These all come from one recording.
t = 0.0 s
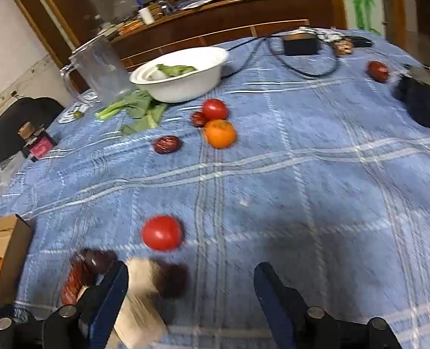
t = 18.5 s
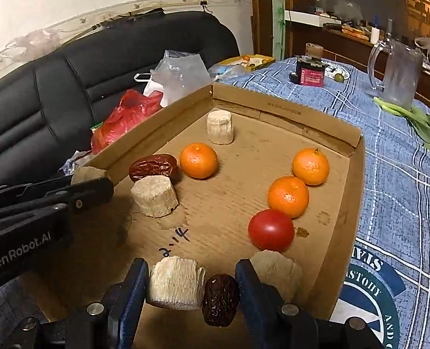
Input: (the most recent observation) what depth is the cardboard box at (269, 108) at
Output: Around 278 millimetres.
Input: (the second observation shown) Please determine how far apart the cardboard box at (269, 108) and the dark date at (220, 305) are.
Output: I'd say 239 millimetres.
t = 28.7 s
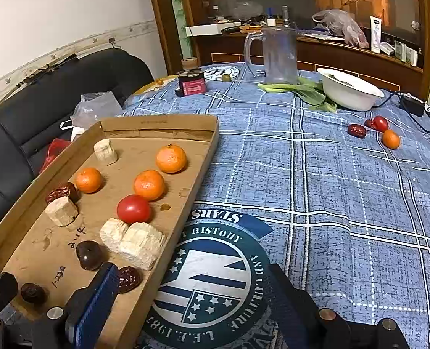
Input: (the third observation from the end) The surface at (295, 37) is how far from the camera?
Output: It's about 365 millimetres away.
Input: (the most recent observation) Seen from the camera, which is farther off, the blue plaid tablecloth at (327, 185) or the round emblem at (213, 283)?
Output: The more distant is the blue plaid tablecloth.
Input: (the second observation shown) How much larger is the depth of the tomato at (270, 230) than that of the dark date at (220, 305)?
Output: Around 52 millimetres, I think.
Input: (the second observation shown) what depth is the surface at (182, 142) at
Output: 260 millimetres from the camera.
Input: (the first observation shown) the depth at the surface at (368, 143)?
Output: Around 196 millimetres.
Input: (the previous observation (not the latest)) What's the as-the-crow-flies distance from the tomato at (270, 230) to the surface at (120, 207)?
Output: Looks like 127 millimetres.
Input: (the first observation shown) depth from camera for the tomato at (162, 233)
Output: It's about 170 millimetres away.
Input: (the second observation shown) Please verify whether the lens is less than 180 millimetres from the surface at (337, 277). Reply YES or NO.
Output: YES.
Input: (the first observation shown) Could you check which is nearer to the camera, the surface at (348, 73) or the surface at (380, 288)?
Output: The surface at (380, 288) is in front.
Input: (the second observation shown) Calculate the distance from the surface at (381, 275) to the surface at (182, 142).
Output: That's roughly 239 millimetres.
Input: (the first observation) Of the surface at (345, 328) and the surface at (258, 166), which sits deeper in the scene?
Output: The surface at (258, 166).
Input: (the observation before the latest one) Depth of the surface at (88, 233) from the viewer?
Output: Depth: 170 millimetres.
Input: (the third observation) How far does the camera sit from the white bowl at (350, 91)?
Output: Around 371 millimetres.
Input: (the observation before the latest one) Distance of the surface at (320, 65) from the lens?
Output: 376 millimetres or so.
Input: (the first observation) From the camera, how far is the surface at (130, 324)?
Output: I'd say 117 millimetres.
